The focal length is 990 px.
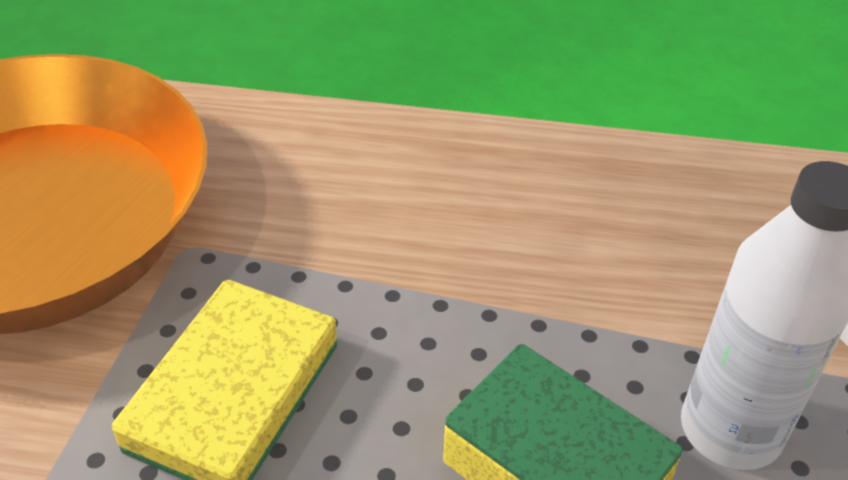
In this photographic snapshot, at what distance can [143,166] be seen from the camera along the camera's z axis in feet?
2.233

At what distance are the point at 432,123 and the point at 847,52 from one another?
166.2 centimetres

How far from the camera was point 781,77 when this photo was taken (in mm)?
2030

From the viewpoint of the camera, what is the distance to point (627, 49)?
209.0 cm

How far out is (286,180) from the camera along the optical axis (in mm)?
679

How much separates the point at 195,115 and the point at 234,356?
19.0cm

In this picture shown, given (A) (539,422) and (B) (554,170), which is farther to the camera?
(B) (554,170)

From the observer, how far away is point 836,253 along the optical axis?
0.425 m

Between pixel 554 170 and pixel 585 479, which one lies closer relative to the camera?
pixel 585 479

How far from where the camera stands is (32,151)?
69.0cm

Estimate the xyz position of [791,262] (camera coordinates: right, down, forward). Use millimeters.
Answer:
(160, 10, 431)

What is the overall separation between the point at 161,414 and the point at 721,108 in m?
1.649

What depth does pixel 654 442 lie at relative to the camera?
19.29 inches

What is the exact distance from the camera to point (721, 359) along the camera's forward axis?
0.485 m

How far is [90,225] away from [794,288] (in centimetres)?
43.1

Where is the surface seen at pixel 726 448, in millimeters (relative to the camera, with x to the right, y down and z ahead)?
(158, 109, 517)

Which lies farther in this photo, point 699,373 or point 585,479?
point 699,373
